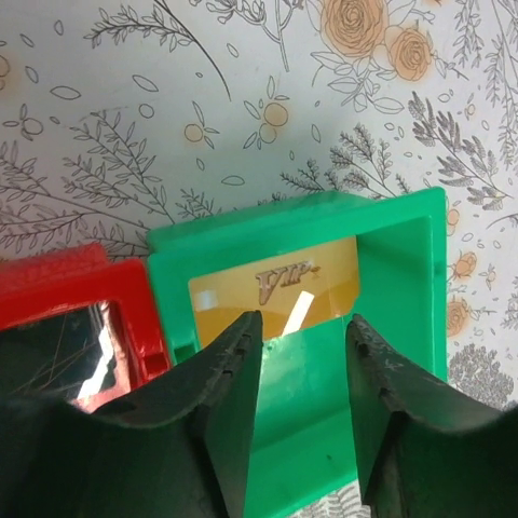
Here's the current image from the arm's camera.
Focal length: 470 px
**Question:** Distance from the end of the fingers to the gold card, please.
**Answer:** 0.075 meters

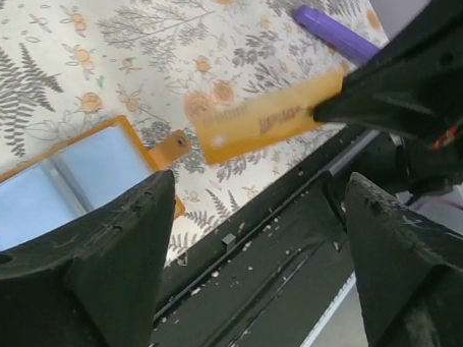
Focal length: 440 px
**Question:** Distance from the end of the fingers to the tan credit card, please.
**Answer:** 0.096 meters

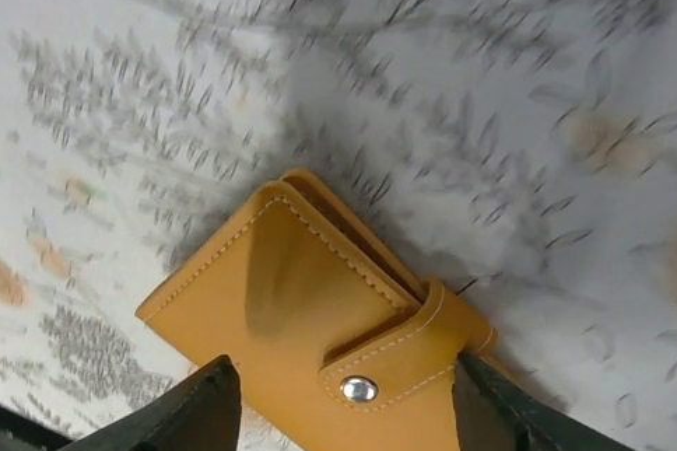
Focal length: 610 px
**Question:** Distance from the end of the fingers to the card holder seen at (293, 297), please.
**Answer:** 0.021 meters

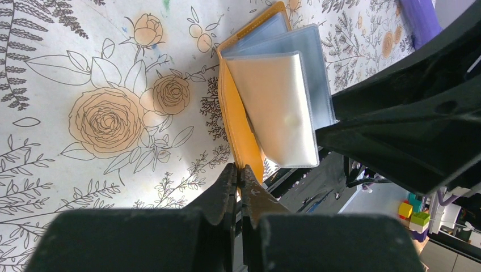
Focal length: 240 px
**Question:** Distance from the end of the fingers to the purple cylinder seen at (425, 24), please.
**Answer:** 0.425 meters

